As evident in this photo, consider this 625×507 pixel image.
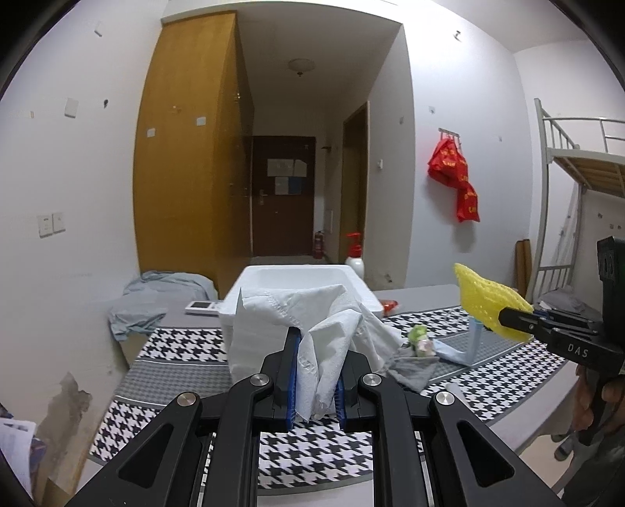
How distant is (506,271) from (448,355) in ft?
7.097

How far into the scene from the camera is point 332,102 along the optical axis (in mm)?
3084

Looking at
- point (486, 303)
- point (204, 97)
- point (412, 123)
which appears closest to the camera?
point (486, 303)

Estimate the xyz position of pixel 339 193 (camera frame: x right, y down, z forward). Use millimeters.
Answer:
(324, -1020, 3026)

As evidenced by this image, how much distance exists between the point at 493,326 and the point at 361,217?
247.6 centimetres

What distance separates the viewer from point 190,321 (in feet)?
1.671

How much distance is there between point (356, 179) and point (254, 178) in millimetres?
1779

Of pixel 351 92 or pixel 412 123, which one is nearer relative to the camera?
pixel 412 123

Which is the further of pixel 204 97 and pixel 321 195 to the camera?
pixel 321 195

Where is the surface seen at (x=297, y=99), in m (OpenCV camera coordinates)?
(-0.273, -2.704, 3.062)

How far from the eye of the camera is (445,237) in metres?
1.549

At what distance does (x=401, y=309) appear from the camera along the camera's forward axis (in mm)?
599

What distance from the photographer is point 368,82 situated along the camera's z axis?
1809 mm

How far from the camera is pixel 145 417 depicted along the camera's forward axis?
0.758 feet

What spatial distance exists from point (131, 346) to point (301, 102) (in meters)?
3.945

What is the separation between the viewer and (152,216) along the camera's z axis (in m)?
1.278

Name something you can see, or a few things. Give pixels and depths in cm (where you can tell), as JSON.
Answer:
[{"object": "grey rag", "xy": [414, 367], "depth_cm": 34.8}, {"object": "bunk bed", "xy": [578, 164]}, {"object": "white foam box", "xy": [301, 281], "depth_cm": 39.1}, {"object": "sleeve", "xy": [484, 300], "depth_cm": 20.2}, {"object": "crumpled white paper towel", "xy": [313, 316], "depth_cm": 11.3}]

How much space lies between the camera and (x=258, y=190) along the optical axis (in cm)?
372.3
